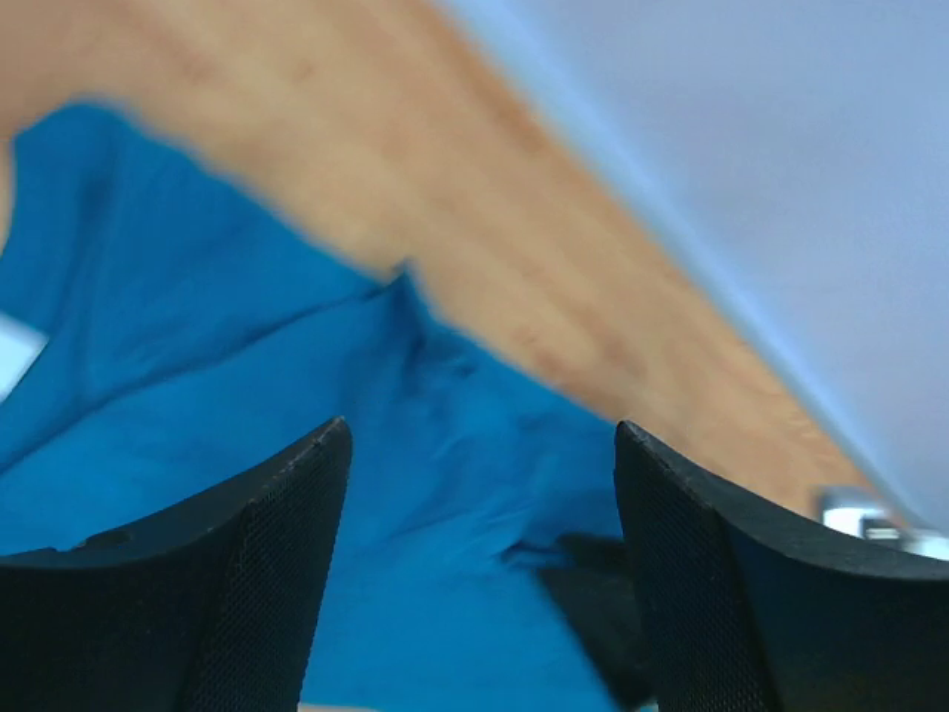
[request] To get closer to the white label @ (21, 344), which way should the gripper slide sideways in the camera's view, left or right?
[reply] left
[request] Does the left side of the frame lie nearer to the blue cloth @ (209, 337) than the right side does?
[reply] yes
